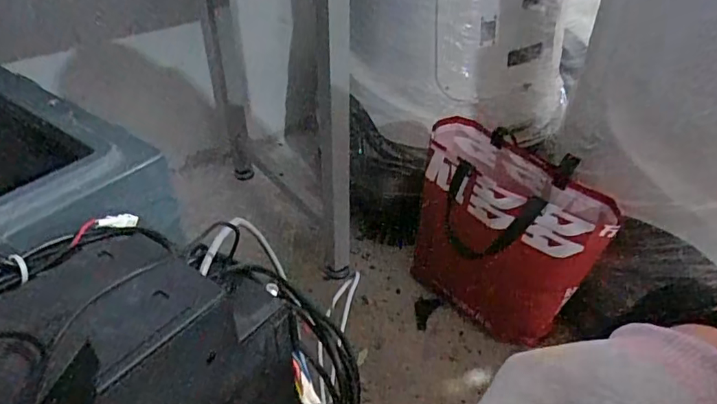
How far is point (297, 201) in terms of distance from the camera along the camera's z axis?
124.2 cm

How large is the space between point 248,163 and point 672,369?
4.188 ft

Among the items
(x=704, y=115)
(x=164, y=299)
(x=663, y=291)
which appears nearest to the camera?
(x=164, y=299)

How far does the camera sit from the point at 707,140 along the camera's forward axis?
69.3 centimetres

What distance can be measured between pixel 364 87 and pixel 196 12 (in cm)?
42.0

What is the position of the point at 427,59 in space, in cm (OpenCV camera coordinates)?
(13.7, -28.3, 104.0)

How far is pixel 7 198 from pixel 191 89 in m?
0.977

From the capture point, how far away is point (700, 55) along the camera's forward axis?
2.220ft

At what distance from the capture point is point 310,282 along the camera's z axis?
111.0 centimetres

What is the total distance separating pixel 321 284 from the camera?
1.114 metres

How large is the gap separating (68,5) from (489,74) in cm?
83.4

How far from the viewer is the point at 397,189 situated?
1.184 meters

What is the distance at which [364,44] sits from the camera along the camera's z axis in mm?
1057

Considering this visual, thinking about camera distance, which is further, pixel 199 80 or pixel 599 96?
pixel 199 80

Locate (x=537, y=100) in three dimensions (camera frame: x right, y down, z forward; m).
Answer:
(0.390, -0.221, 1.142)

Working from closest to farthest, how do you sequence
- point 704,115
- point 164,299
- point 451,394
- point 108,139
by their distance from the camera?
1. point 164,299
2. point 108,139
3. point 704,115
4. point 451,394

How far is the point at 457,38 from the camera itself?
1017mm

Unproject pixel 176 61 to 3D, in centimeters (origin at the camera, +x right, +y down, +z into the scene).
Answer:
(-41.9, -32.4, 120.8)

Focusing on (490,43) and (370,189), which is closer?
(490,43)

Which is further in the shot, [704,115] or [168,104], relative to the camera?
[168,104]

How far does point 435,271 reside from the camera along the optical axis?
1.034 metres

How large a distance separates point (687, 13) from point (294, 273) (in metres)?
0.805

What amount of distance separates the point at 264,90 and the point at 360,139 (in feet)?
1.907
